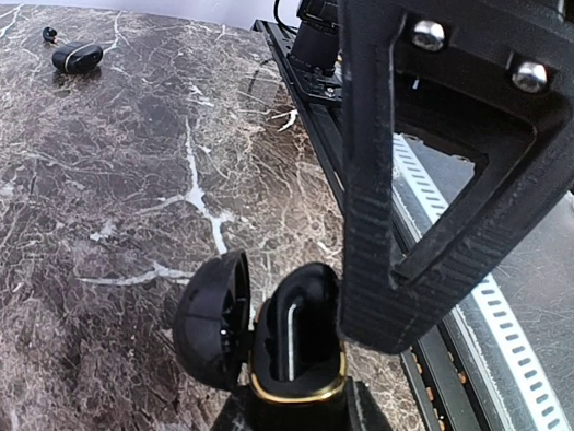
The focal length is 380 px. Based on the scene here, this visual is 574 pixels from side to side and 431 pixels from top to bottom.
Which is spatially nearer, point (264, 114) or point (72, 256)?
point (72, 256)

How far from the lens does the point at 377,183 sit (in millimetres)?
67

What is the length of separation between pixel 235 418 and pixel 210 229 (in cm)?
17.1

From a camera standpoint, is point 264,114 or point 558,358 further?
point 264,114

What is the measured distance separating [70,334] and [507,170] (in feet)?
0.619

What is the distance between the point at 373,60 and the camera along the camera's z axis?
60mm

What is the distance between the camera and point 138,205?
23.2 cm

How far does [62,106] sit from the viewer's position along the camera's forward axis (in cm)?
27.9

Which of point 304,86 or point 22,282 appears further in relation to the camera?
point 304,86

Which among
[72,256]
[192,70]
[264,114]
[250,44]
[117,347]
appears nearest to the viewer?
[117,347]

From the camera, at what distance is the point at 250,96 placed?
383 mm

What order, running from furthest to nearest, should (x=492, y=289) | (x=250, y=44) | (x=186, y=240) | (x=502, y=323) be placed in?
1. (x=250, y=44)
2. (x=492, y=289)
3. (x=502, y=323)
4. (x=186, y=240)

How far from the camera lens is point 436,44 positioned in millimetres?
59

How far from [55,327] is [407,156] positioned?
358 mm

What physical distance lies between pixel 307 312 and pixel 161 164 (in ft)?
0.710

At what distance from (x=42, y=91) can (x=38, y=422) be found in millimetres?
287

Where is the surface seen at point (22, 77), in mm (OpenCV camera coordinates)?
(-264, -134, 291)

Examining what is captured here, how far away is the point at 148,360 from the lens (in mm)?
164

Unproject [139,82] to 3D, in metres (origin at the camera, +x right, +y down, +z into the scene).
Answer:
(-0.150, -0.133, 0.343)

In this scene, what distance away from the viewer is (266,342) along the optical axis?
0.080 m

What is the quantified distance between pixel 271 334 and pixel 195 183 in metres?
0.200

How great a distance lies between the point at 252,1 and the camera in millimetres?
592

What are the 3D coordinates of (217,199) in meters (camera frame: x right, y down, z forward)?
(-0.049, -0.011, 0.258)
